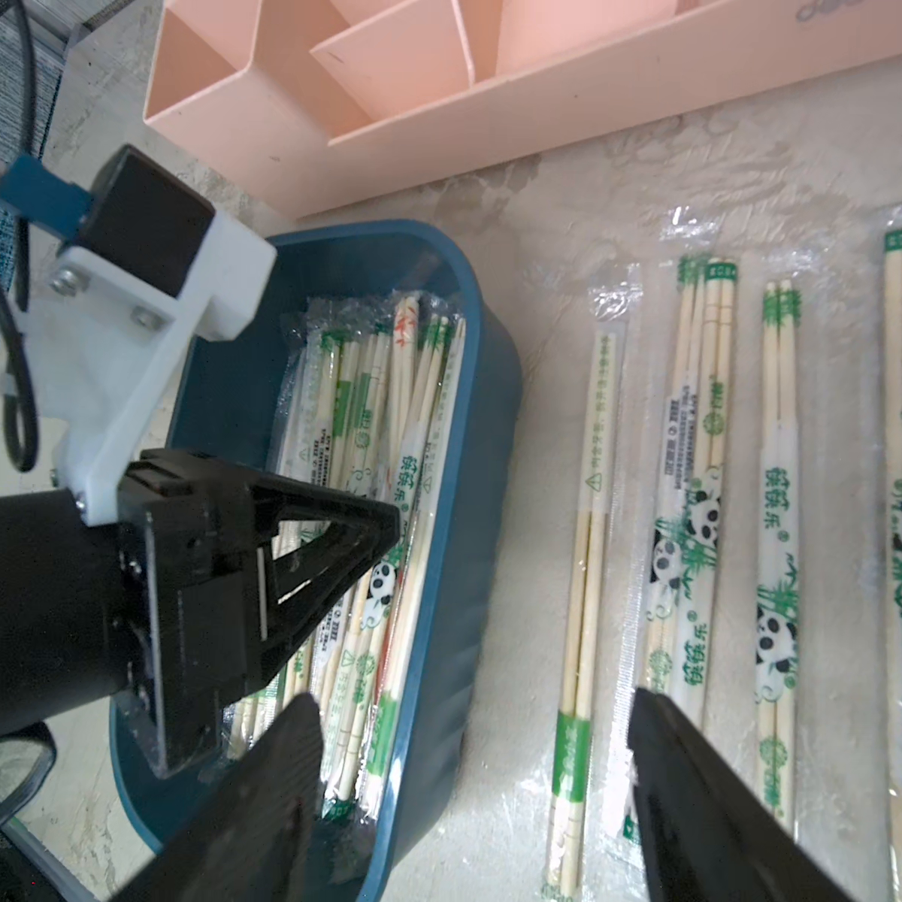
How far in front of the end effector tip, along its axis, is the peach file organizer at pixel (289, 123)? 218 mm
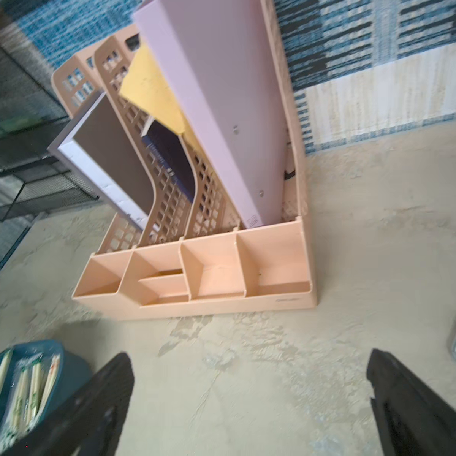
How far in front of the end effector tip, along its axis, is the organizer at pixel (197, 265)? 248 mm
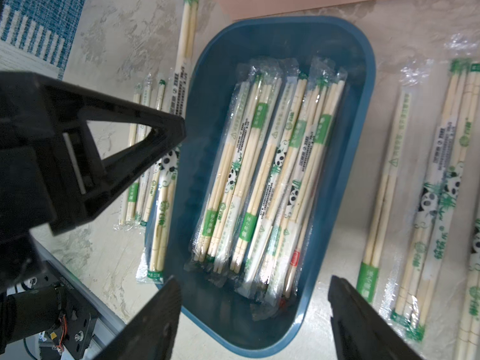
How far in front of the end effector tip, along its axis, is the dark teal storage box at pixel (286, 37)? 160 mm
